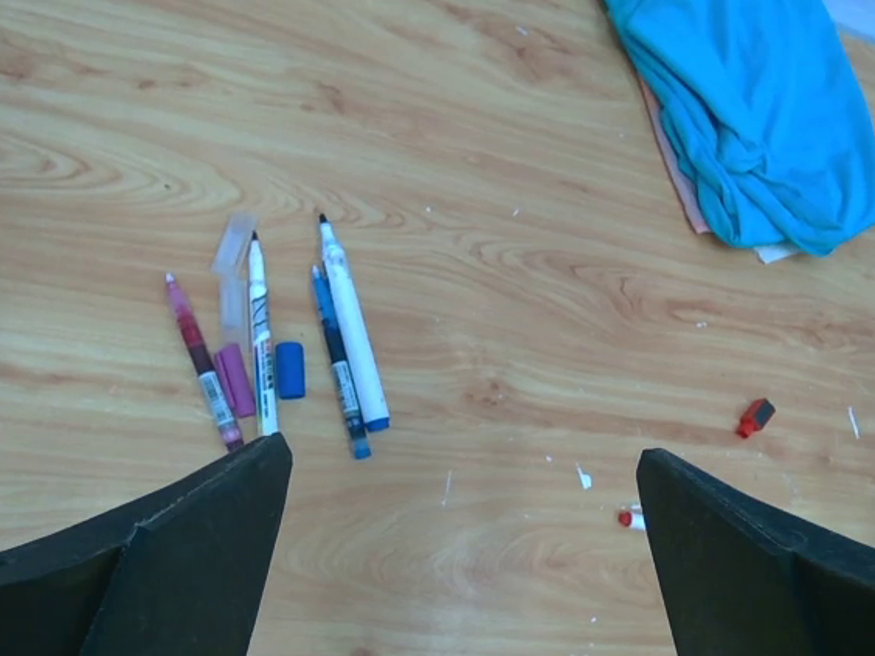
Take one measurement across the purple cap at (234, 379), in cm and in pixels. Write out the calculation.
True span ≈ 4.1 cm
Endpoints: (225, 346), (244, 416)
Span in pixels = √((244 - 225)² + (416 - 346)²) = 73 px
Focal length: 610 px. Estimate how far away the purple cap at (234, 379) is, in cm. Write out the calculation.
Depth = focal length · true span / span in pixels = 610 · 4.1 / 73 = 34.3 cm
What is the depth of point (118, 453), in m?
0.315
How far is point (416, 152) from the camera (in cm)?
41.6
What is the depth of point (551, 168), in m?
0.449
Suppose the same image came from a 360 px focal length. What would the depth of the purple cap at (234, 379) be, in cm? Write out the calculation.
Depth = focal length · true span / span in pixels = 360 · 4.1 / 73 = 20.2 cm
